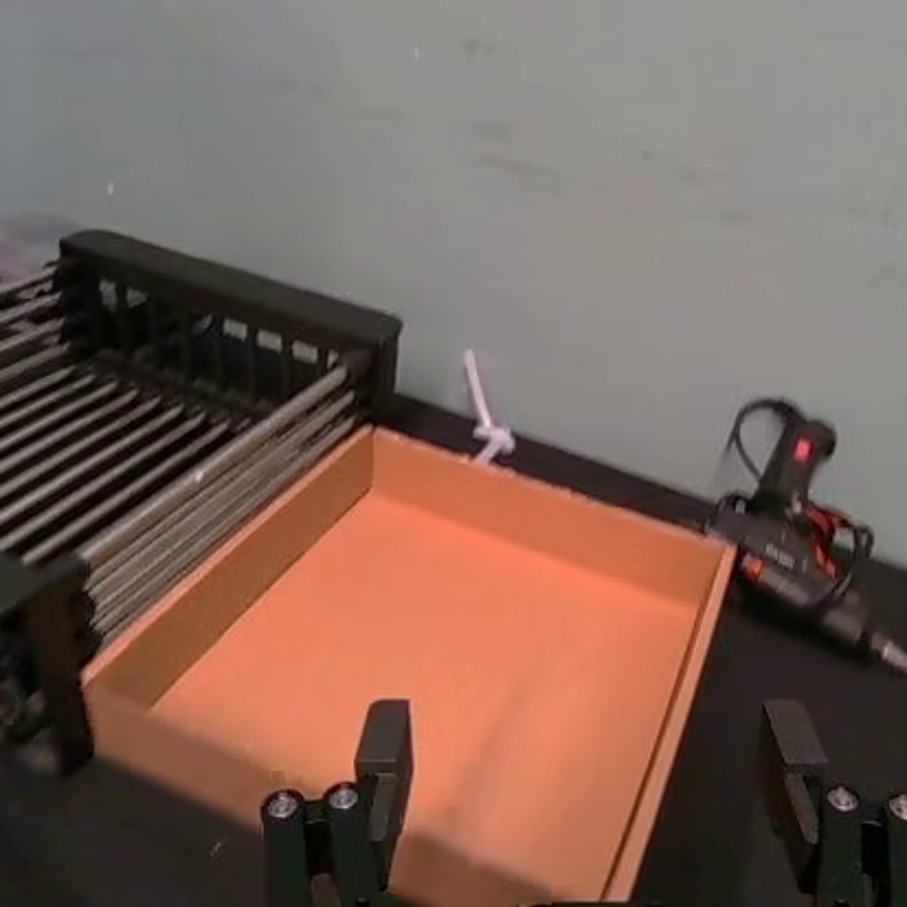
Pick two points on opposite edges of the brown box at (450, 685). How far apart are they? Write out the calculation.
True size ~ 20.1 cm
Edges: (171, 593), (672, 758)
Apparent size = sqrt((672 - 171)**2 + (758 - 593)**2) = 527 px
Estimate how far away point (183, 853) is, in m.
0.29
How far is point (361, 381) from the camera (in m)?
0.44
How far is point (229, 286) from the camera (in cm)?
46.7
